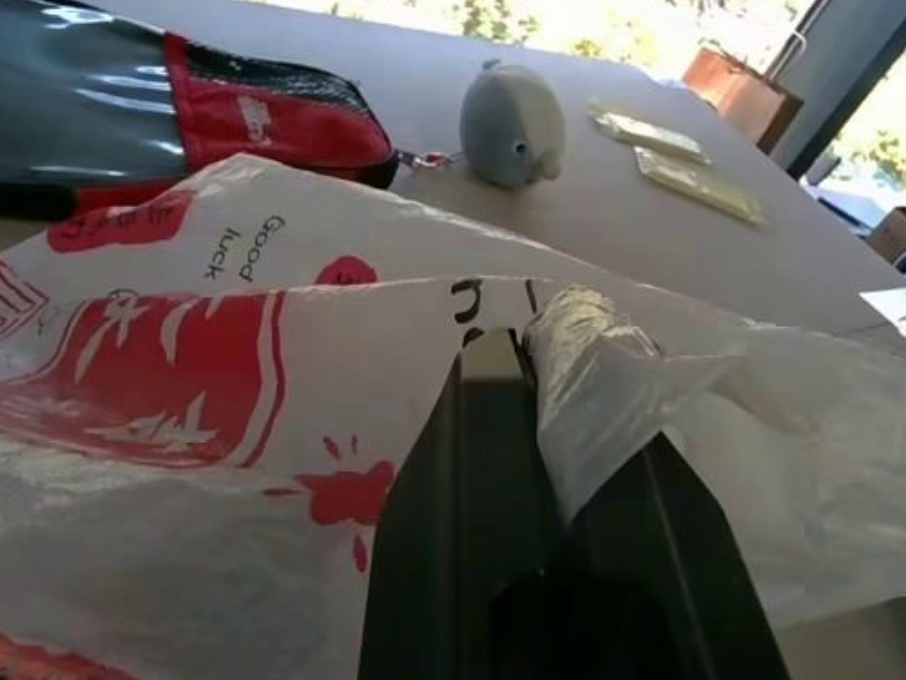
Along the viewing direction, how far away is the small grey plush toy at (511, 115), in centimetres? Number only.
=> 46
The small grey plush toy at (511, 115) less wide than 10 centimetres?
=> yep
